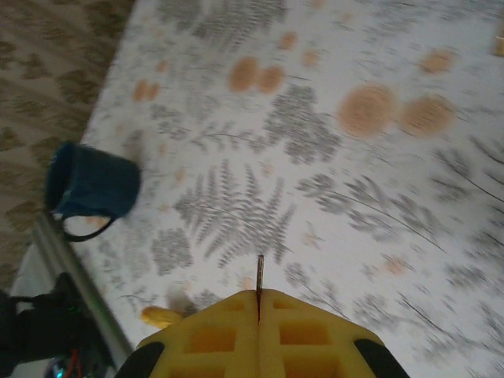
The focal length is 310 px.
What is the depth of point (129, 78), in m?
0.50
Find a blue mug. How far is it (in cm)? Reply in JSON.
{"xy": [89, 189], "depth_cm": 34.8}
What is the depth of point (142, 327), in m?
0.34
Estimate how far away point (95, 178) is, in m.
0.35
